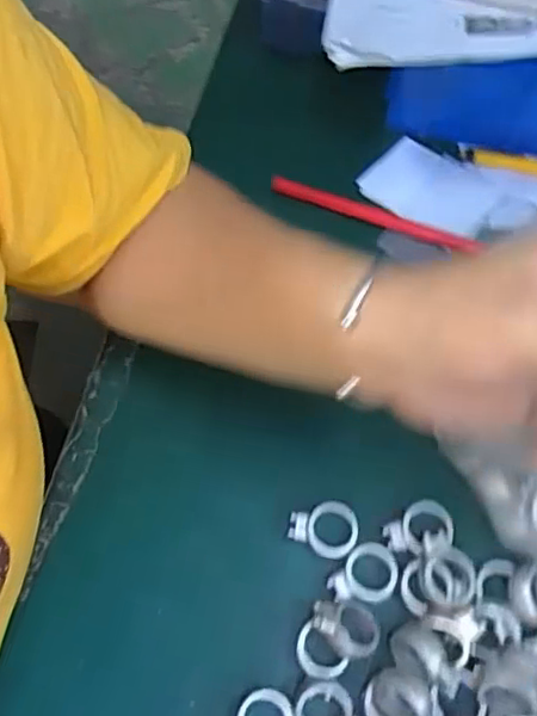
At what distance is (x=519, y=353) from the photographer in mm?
233

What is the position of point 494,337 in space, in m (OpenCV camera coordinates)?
(0.074, -0.007, 0.237)

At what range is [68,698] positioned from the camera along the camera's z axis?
1.135 ft

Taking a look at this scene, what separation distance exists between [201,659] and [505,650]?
144 mm

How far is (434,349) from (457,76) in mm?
318

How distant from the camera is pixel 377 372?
27.8cm

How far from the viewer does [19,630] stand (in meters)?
0.354

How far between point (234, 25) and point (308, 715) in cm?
44.0

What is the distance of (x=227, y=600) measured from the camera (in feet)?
1.191

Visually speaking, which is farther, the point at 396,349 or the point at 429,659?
the point at 429,659

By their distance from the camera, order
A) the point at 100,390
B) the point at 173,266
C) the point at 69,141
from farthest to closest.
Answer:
1. the point at 100,390
2. the point at 173,266
3. the point at 69,141

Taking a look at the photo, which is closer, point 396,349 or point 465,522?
point 396,349

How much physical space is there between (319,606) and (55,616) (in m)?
0.132

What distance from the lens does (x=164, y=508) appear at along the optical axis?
0.383 m

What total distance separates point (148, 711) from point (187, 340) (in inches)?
6.94

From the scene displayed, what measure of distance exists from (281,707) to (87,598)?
10.8 centimetres

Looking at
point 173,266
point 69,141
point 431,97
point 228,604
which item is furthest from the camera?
point 431,97

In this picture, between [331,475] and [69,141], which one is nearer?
[69,141]

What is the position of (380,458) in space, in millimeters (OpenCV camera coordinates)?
(59, 53, 381)

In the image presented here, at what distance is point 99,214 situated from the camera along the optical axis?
0.278 meters

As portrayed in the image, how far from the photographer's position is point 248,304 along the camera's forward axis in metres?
0.304

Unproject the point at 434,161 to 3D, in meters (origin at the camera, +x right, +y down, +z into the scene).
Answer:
(0.111, -0.131, 0.472)

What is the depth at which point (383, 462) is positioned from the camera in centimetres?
38.1
